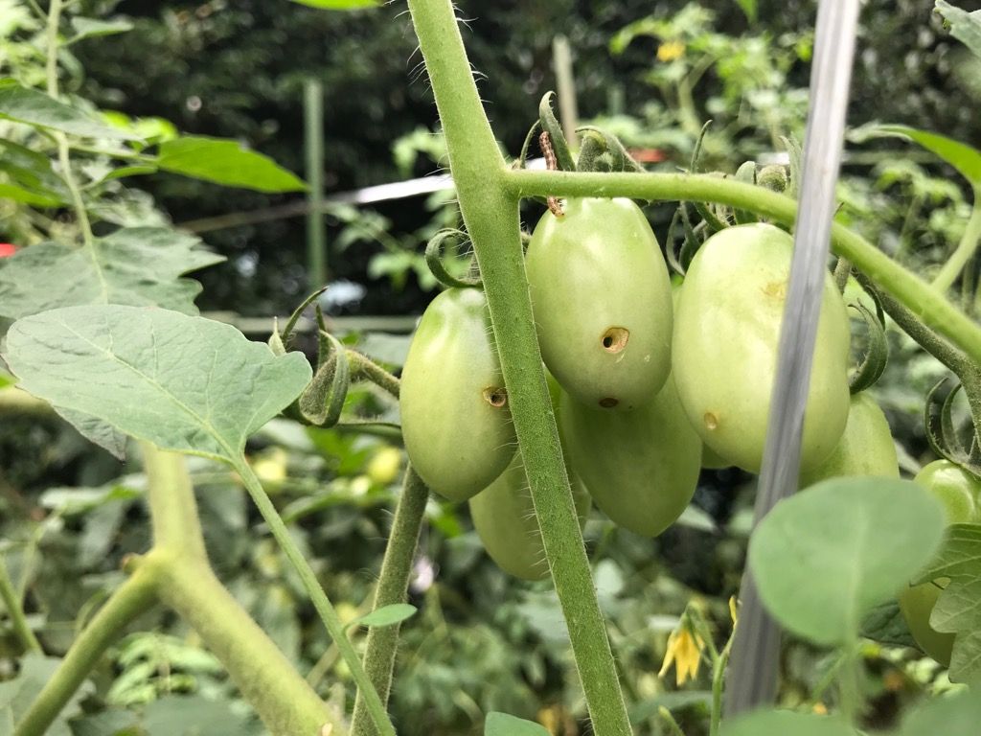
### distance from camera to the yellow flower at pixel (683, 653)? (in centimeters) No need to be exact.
43 cm

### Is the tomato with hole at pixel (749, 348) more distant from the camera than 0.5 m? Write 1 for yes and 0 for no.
0

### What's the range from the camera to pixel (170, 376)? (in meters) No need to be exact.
0.32 m

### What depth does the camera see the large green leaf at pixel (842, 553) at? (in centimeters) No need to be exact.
23 cm

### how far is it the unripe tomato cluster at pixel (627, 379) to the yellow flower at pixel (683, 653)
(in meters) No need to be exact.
0.14 m

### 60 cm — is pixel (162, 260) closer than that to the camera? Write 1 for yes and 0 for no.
1

